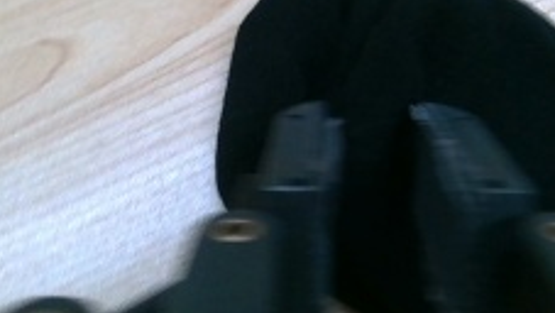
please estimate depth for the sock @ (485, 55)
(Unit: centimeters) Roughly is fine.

12

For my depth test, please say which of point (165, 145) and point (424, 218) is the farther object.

point (165, 145)

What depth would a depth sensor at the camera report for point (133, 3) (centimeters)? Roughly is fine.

14

